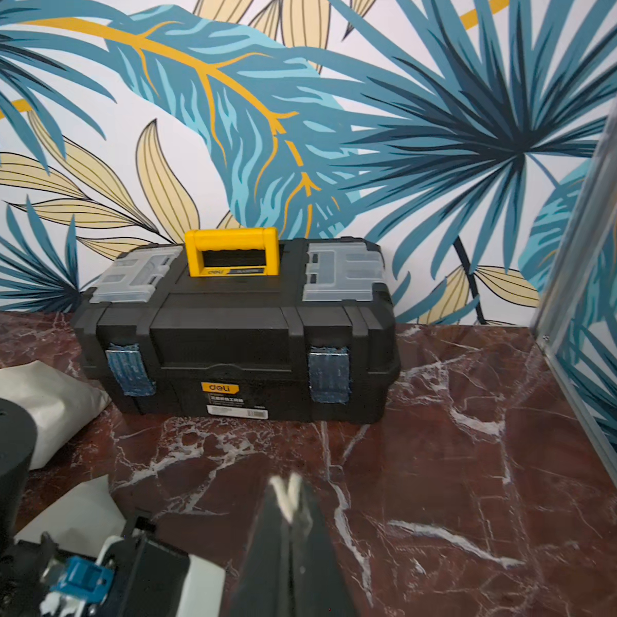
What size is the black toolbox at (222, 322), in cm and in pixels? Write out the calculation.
Physical size ≈ 39.1 cm
Edge pixels: (74, 316), (394, 329)
Apparent size = √((394 − 74)² + (329 − 316)²) = 320 px
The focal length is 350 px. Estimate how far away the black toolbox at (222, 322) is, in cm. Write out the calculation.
Depth = focal length × physical size / apparent size = 350 × 39.1 / 320 = 42.8 cm
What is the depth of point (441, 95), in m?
0.46
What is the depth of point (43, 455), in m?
0.44
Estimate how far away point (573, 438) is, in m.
0.44
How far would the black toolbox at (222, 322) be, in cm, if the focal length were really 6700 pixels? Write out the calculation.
Depth = focal length × physical size / apparent size = 6700 × 39.1 / 320 = 818.7 cm
